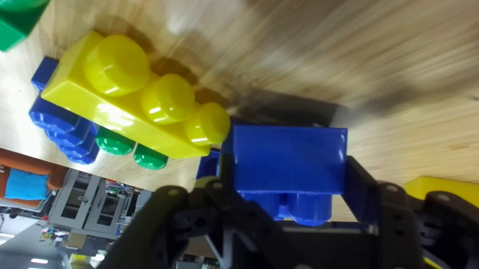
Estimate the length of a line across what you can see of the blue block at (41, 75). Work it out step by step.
True span ≈ 2.0 cm
Endpoints: (35, 87), (52, 59)
Span in the image = √((52 - 35)² + (87 - 59)²) = 33 px
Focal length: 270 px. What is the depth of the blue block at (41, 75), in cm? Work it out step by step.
Depth = focal length × true span / span in the image = 270 × 2.0 / 33 = 16.4 cm
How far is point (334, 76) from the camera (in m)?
0.14
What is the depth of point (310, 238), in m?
0.09
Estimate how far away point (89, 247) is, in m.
4.25
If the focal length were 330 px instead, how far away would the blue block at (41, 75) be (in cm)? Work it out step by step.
Depth = focal length × true span / span in the image = 330 × 2.0 / 33 = 20.0 cm
